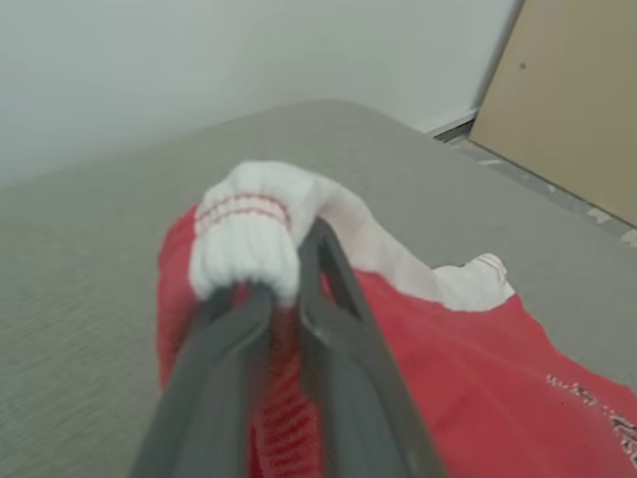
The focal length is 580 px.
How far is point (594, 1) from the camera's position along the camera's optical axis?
1.070 meters

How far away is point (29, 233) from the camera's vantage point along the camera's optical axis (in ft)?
1.163

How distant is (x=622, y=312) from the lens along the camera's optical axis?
1.517 ft

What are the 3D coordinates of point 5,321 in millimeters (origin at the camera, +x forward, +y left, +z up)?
(286, 163, -43)

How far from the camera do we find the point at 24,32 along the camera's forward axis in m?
0.482

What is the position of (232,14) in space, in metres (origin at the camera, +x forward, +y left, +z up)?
(0.675, 0.103, 0.271)

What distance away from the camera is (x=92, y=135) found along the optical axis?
0.599 m

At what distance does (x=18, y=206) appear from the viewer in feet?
1.238

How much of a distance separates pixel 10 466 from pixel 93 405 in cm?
4.4

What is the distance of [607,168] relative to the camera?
1.129 meters

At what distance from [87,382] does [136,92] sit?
42.9cm

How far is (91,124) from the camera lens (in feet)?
1.931

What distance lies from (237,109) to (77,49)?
26.0 centimetres

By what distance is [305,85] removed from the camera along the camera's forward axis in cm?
86.2

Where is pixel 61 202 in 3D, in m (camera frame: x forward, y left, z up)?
(0.395, 0.184, 0.027)

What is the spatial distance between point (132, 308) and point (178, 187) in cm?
15.7
